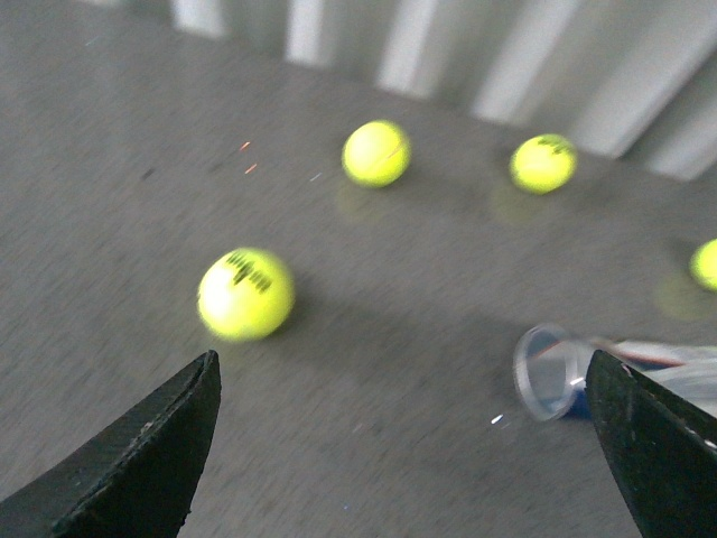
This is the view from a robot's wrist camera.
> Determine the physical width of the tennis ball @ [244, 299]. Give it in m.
It measures about 0.070 m.
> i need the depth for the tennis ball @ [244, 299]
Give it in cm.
Looks like 31.9 cm.
